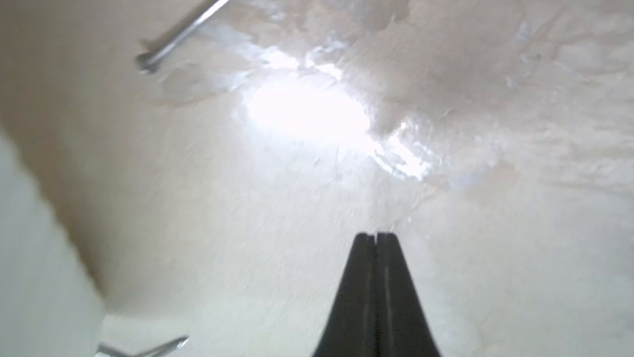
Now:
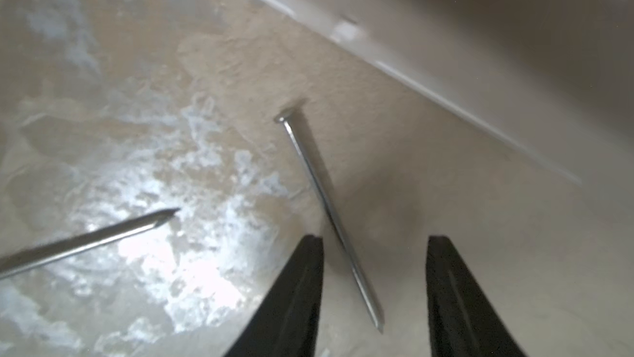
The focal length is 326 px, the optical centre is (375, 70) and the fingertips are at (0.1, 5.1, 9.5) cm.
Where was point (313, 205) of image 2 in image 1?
out of view
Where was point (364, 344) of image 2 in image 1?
[566, 8]
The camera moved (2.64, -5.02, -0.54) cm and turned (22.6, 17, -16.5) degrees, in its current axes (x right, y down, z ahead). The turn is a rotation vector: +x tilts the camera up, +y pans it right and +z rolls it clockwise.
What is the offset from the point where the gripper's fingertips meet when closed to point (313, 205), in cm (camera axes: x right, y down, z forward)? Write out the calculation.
Match in image 1: out of view, so can't triangulate
Depth ≈ 10.3 cm
Right of the camera ≈ -2.0 cm
Down from the camera ≈ 4.0 cm
From the fingertips = (right, down, depth) − fingertips = (-2.0, 4.0, 10.3) − (0.1, 5.1, 9.5) = (-2.1, -1.1, 0.8) cm
If I closed now, would that point be between the fingertips? maybe
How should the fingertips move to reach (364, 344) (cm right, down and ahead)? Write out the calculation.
Match in image 1: (566, 8)
Lens distortion: small, but non-square pixels can throw off triangulation
Depth ≈ 10.9 cm
Right of the camera ≈ -0.4 cm
Down from the camera ≈ 8.6 cm
From the fingertips = (right, down, depth) − fingertips = (-0.4, 8.6, 10.9) − (0.1, 5.1, 9.5) = (-0.5, 3.5, 1.4) cm
If I closed now, would that point be between the fingertips? no
